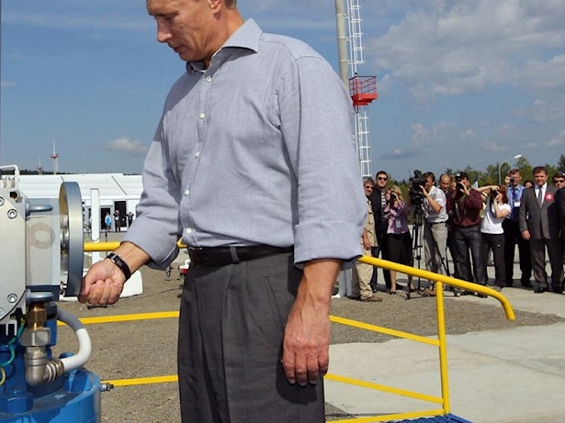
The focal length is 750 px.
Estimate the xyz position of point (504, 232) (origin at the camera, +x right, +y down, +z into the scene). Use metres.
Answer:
(3.26, 0.31, 11.19)

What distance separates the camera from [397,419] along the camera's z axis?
3.86m

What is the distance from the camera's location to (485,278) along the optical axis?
10594 mm

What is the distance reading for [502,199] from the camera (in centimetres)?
1091

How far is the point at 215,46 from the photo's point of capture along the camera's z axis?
193 cm

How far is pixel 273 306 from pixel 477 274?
9.24 m

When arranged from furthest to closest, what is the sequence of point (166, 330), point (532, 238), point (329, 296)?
point (532, 238)
point (166, 330)
point (329, 296)

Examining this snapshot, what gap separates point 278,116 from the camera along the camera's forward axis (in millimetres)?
1806

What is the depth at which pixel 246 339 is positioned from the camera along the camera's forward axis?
1785 mm

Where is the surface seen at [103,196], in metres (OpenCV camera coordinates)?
(-9.58, -0.78, 39.96)

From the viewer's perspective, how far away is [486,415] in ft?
15.3

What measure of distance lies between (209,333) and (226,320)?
0.25 ft

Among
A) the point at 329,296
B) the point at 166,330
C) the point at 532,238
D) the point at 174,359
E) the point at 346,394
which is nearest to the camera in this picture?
the point at 329,296

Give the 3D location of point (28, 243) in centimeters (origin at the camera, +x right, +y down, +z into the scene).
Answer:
(-59, 7, 174)

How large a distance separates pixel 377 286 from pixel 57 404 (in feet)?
32.0

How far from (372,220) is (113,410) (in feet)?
19.6

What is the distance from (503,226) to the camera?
1120 cm

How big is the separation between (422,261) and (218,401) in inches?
500

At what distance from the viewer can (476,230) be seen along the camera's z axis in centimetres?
1045

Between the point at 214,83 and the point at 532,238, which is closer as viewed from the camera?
the point at 214,83

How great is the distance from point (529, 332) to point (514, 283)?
425 centimetres

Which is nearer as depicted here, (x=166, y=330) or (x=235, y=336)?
(x=235, y=336)

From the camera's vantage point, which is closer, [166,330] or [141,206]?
[141,206]
